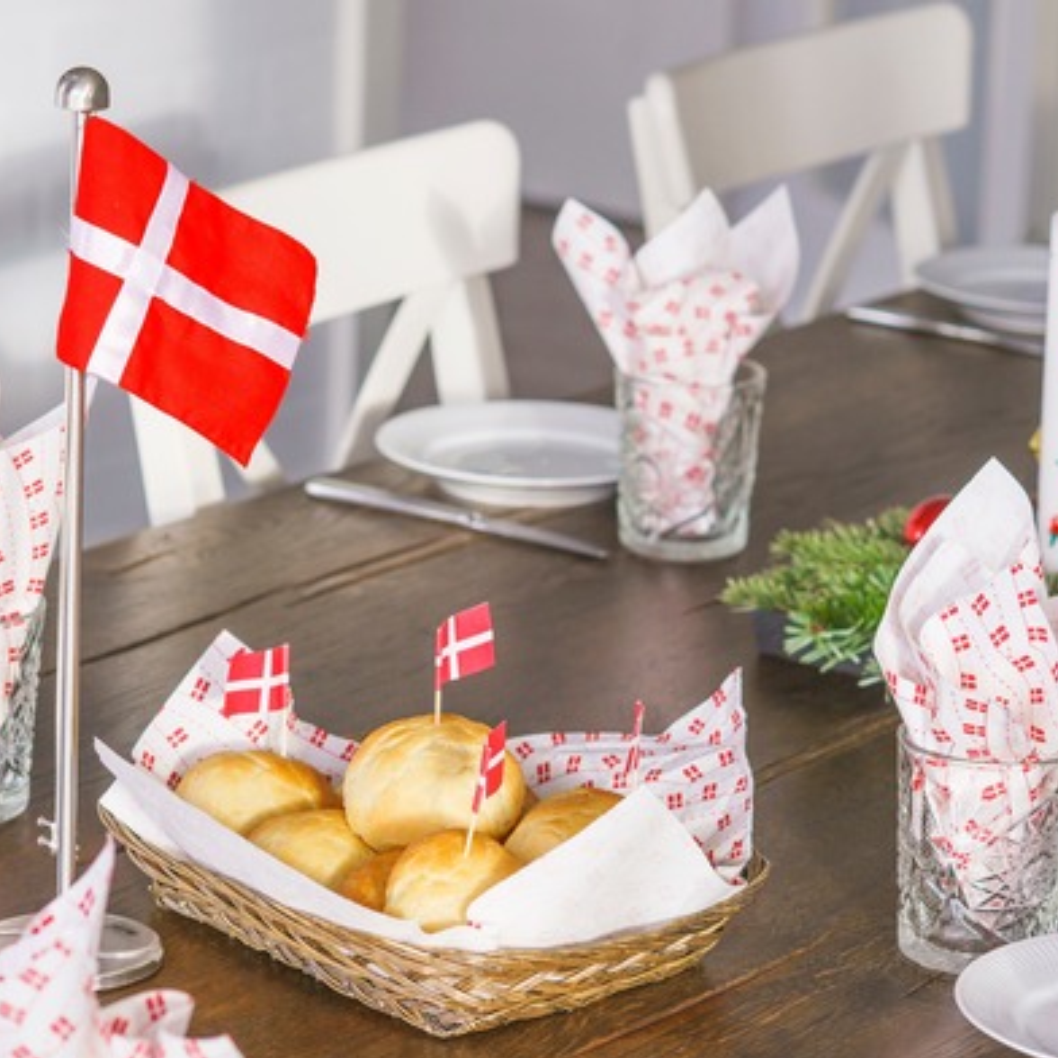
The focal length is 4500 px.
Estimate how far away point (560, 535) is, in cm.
294.6
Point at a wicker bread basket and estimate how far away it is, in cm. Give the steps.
Location: (435, 972)
Opposite edges: (155, 902), (694, 962)
Apparent size = √((694 − 155)² + (962 − 902)²) = 542 px
Actual size ≈ 26.4 cm
Depth = focal length × actual size / apparent size = 4500 × 26.4 / 542 = 219.2 cm
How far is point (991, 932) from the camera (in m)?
2.298
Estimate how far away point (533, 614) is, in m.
2.794
